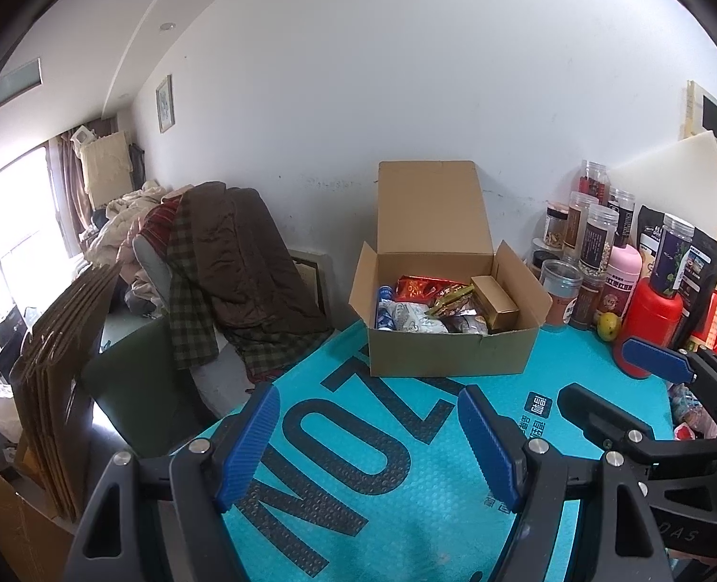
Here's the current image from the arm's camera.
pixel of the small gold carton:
(494,301)
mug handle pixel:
No mug handle in this image
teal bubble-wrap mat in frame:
Yep
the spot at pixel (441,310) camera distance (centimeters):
43.0
